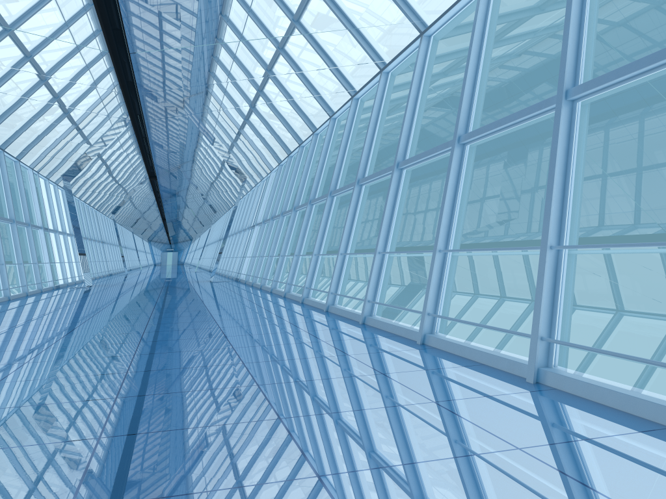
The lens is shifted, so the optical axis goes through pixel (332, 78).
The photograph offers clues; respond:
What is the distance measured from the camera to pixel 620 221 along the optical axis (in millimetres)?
44637

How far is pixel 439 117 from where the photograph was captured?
1498 inches

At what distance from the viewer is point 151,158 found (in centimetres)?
1569

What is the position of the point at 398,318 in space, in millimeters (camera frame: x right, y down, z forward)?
(3267, 12039, 27524)

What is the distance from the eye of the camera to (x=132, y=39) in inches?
272

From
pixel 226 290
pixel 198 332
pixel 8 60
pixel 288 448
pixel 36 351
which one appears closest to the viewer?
pixel 288 448

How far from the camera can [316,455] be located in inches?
105

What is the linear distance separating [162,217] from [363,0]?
113ft

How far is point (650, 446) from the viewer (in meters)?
2.67

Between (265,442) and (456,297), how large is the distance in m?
32.4

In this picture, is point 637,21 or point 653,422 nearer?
point 653,422

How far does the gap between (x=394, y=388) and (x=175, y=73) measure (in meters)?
5.85

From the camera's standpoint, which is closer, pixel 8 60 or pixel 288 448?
pixel 288 448

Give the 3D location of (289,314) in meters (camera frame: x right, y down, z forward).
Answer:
(-0.72, 3.93, 9.13)

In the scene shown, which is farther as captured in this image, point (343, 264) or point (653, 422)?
point (343, 264)

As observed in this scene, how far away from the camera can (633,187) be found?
46167mm

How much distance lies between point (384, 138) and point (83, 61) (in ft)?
84.8

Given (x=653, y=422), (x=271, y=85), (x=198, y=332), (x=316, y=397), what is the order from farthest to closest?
(x=271, y=85), (x=198, y=332), (x=316, y=397), (x=653, y=422)

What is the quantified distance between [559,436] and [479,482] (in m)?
0.79

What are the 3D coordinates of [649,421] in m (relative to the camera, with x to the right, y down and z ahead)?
(1.75, 1.90, 3.05)

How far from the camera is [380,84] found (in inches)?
437

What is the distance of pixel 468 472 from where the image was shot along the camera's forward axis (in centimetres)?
243

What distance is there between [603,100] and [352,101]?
4236cm
